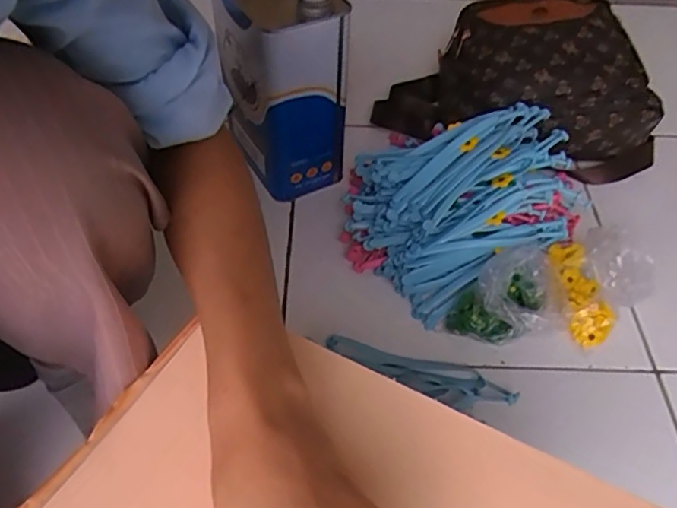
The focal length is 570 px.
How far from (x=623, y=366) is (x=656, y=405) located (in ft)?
0.16

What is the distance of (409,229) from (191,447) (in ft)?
1.33

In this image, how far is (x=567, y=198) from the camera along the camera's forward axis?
67.2 centimetres

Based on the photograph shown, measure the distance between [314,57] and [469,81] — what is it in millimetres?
229

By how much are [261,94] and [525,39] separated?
351 mm

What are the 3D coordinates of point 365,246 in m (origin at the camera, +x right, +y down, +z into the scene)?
(0.031, -0.008, 0.648)

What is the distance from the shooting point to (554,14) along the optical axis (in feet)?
2.47

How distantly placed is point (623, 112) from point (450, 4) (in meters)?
0.44

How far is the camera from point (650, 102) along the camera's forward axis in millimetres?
686

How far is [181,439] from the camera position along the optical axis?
0.913 ft

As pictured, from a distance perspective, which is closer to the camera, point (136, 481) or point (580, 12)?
point (136, 481)

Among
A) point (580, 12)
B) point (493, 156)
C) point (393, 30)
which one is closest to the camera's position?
point (493, 156)

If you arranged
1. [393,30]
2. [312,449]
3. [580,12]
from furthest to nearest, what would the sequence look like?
1. [393,30]
2. [580,12]
3. [312,449]

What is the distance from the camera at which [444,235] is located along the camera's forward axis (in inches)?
25.11

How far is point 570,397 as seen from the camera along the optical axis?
595 mm

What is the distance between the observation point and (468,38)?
0.76 m

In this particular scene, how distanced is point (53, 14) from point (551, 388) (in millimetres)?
559

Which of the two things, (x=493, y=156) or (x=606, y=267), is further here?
(x=493, y=156)

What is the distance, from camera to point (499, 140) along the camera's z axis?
0.64m

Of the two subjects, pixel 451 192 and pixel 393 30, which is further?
pixel 393 30

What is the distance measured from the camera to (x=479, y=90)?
2.295 ft

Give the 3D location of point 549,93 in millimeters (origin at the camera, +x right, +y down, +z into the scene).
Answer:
(254, -194, 681)

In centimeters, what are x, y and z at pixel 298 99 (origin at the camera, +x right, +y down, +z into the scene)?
(-4.4, -17.0, 62.3)
